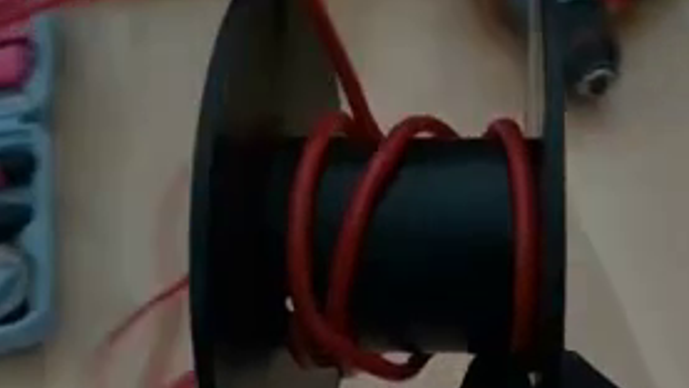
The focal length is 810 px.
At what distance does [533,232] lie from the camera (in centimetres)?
9.9

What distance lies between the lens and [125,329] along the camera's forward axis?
38.2 centimetres

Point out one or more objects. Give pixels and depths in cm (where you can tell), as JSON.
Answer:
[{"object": "black spool", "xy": [394, 254], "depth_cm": 10.8}, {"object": "cords", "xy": [324, 220]}]

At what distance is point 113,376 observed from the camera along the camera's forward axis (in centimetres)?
36.7

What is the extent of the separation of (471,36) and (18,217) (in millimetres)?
270

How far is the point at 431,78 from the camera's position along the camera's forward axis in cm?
47.5

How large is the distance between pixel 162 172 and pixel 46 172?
0.182 ft

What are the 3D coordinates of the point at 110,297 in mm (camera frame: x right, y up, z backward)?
(-107, -49, -393)

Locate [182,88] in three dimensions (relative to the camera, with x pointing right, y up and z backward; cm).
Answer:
(-8.9, 5.9, -48.1)

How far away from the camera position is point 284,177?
0.379 feet

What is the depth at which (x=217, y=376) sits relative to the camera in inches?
3.82

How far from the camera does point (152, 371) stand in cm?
36.7

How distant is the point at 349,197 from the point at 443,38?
1.319ft

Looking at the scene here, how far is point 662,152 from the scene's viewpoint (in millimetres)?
427

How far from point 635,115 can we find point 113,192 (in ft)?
0.939

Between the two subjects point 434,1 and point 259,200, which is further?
point 434,1

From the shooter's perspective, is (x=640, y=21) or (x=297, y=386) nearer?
(x=297, y=386)

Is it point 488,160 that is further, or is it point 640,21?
point 640,21
